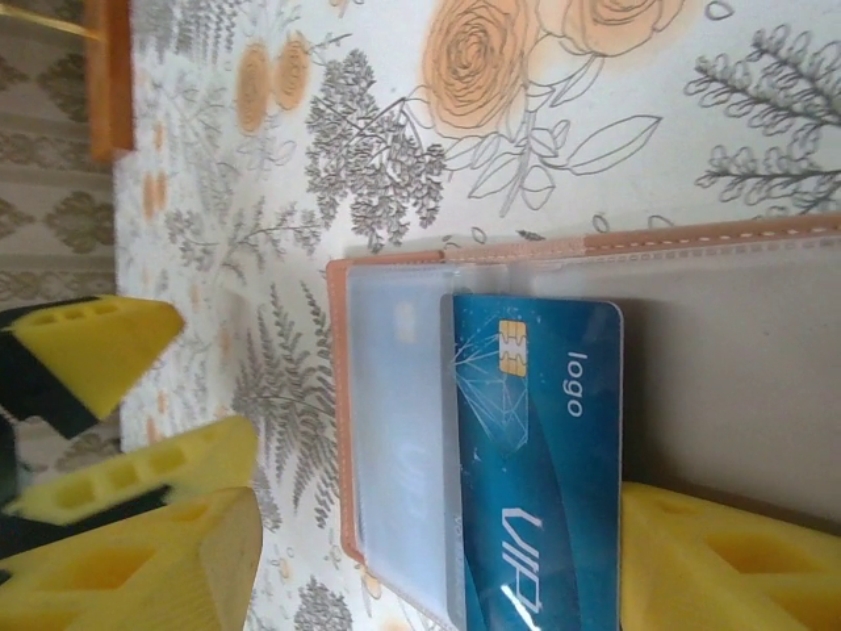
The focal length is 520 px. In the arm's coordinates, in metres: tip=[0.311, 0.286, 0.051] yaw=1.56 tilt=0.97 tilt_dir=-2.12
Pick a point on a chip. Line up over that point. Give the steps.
Chip: pixel (513, 352)
Spot straight below the gripper: (513, 483)
Offset right in the picture ≈ 0.002 m
Offset up in the picture ≈ 0.027 m
Picture right, in the arm's axes = (cos(yaw), sin(yaw)) = (cos(1.56), sin(1.56)) = (0.011, 1.000)
Picture up, in the arm's axes = (-sin(yaw), cos(yaw)) = (-1.000, 0.011)
Move = offset right × picture right + offset up × picture up = 0.002 × (0.011, 1.000) + 0.027 × (-1.000, 0.011) = (-0.027, 0.002) m
New position = tip + move = (0.311, 0.286) + (-0.027, 0.002) = (0.284, 0.288) m
Length of the move = √((-0.027)² + 0.002²) = 0.027 m
Already lined up (within 0.02 m)? 0.027 ≥ 0.02, so no
